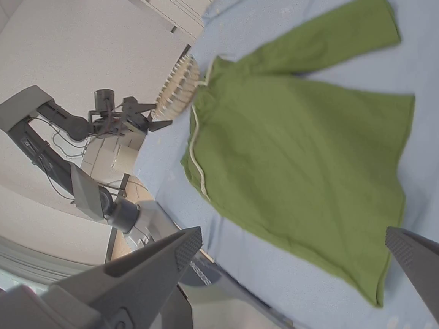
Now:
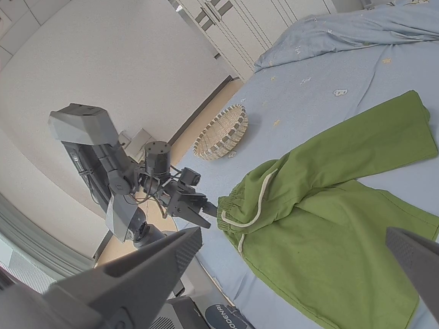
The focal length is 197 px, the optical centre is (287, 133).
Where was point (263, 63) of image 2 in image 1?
[210, 13]
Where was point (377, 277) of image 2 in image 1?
[343, 172]
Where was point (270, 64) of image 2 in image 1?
[217, 12]
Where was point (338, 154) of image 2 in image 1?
[282, 58]
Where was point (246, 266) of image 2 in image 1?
[212, 208]
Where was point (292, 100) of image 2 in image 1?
[239, 35]
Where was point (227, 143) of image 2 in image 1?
[180, 94]
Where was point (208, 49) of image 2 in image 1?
[161, 24]
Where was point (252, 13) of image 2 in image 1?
out of view
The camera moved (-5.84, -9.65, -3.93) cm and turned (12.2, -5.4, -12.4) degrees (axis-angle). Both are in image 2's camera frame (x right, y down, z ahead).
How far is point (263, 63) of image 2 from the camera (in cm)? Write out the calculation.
In image 1: (210, 13)
Lens distortion: too large to triangulate
Depth by eye: about 122.0 cm
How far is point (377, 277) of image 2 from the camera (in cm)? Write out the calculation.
In image 1: (343, 172)
Lens distortion: too large to triangulate
Depth by eye: about 20.1 cm
